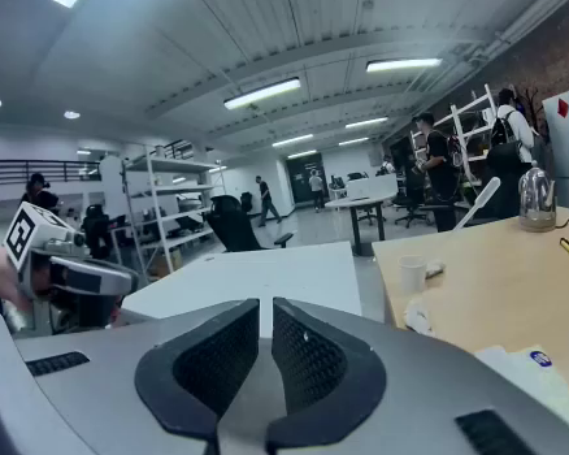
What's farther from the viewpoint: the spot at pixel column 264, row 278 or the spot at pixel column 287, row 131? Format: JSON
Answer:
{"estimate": "spot at pixel column 287, row 131"}
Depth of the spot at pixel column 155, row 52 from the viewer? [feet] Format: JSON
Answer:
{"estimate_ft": 4.7}
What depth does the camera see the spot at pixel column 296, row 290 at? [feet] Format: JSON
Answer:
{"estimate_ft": 1.8}
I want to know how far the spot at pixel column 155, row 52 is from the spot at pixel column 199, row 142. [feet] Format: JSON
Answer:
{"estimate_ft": 8.9}
